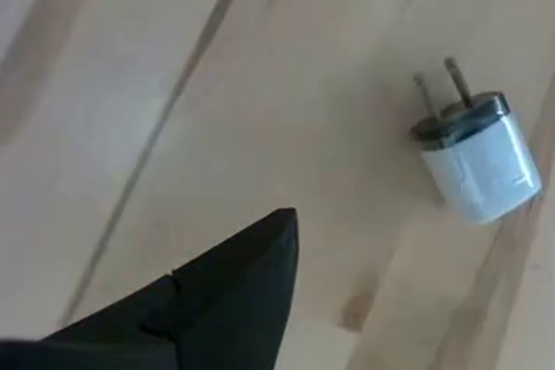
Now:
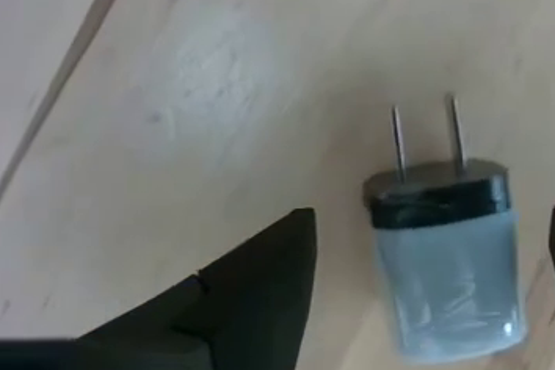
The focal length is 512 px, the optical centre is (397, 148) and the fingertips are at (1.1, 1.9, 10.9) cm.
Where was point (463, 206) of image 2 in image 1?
[487, 117]
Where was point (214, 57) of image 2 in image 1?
[297, 46]
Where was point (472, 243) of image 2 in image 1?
[492, 139]
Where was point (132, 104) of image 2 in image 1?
[244, 80]
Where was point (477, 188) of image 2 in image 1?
[487, 106]
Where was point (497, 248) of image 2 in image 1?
[508, 137]
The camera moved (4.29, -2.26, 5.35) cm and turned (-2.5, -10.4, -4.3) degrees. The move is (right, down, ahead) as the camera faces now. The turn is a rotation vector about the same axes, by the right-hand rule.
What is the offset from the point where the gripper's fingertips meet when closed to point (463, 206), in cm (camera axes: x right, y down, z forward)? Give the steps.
Match in image 1: (487, 117)
Lens distortion: small
With the camera's turn undone = (487, 117) rotated by (2.5, 10.4, 4.3) degrees = (591, 103)
Parallax in x = 591 - 463 = 128 px
Pixels from centre = 591 - 397 = 194 px
Depth = (focal length * move right - pixels from centre * move ahead) / parallax = (512 * 4.29 - 194 * 5.35) / 128 = (2196.48 - 1037.9) / 128 = 1158.58 / 128 = 9.1 cm
Right of the camera = (x - centre x) * depth / focal length = (463 - 397) * 9.1 / 512 = 1.2 cm
Down from the camera = (y - centre y) * depth / focal length = (206 - 148) * 9.1 / 512 = 1.0 cm
Offset = (right, down, depth) - fingertips = (1.2, 1.0, 9.1) - (1.1, 1.9, 10.9) = (0.1, -0.9, -1.8) cm
Would closing now pinch that exact spot? maybe
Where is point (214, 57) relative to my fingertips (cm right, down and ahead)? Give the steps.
Match in image 1: (297, 46)
Lens distortion: small
With the camera's turn undone = (297, 46) rotated by (2.5, 10.4, 4.3) degrees = (399, 21)
Parallax in x = 399 - 214 = 185 px
Pixels from centre = 399 - 397 = 2 px
Depth = (focal length * move right - pixels from centre * move ahead) / parallax = (512 * 4.29 - 2 * 5.35) / 185 = (2196.48 - 10.7) / 185 = 2185.78 / 185 = 11.8 cm
Right of the camera = (x - centre x) * depth / focal length = (214 - 397) * 11.8 / 512 = -4.2 cm
Down from the camera = (y - centre y) * depth / focal length = (57 - 148) * 11.8 / 512 = -2.1 cm
Offset = (right, down, depth) - fingertips = (-4.2, -2.1, 11.8) - (1.1, 1.9, 10.9) = (-5.3, -4.0, 0.9) cm
Would closing now pinch that exact spot? no
